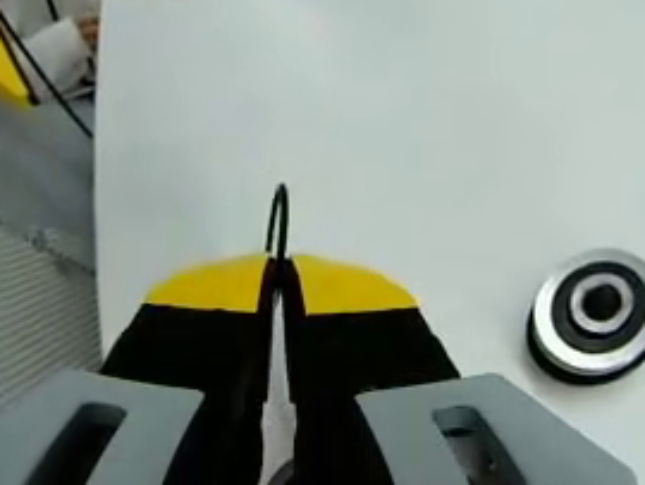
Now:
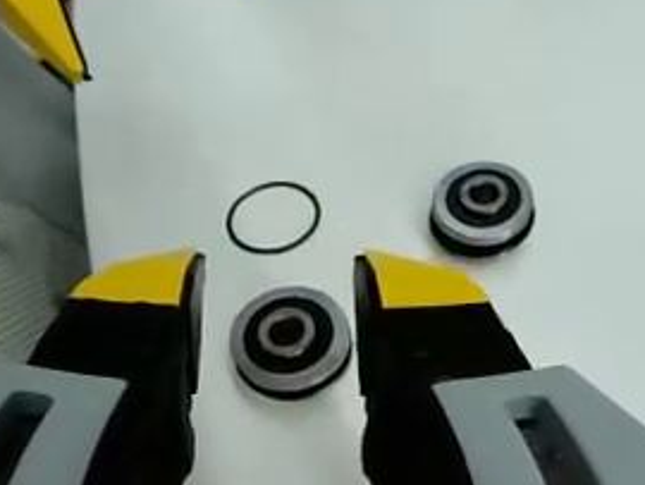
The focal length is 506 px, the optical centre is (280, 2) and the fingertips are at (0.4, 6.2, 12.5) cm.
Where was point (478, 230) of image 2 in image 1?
[594, 356]
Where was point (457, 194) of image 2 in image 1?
[567, 304]
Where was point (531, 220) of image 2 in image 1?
out of view
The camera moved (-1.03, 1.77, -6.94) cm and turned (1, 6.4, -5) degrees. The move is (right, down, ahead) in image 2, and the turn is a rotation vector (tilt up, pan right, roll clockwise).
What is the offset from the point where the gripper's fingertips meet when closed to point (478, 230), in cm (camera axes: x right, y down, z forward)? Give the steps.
In image 1: (594, 356)
Lens distortion: too large to triangulate
Depth by eye ≈ 16.7 cm
Right of the camera ≈ 7.5 cm
Down from the camera ≈ 8.6 cm
Offset = (right, down, depth) − fingertips = (7.5, 8.6, 16.7) − (0.4, 6.2, 12.5) = (7.1, 2.4, 4.2) cm
Between the fingers? no
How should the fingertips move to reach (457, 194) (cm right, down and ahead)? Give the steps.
In image 1: (567, 304)
Lens distortion: too large to triangulate
Depth by eye ≈ 18.5 cm
Right of the camera ≈ 7.1 cm
Down from the camera ≈ 7.7 cm
Offset = (right, down, depth) − fingertips = (7.1, 7.7, 18.5) − (0.4, 6.2, 12.5) = (6.7, 1.5, 6.0) cm
Between the fingers? no
